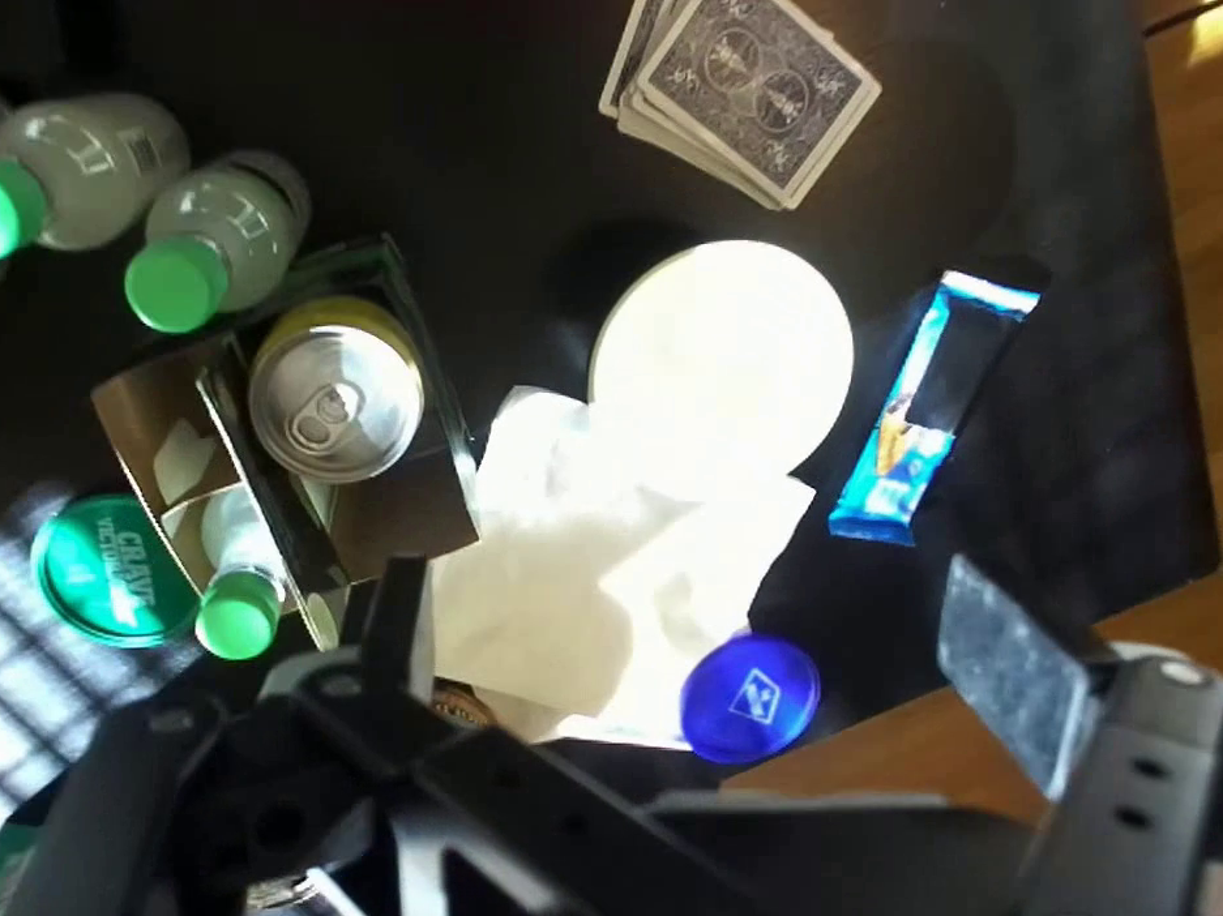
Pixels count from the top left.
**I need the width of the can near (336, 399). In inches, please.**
2.1 inches or so.

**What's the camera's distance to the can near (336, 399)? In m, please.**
Looks like 0.305 metres.

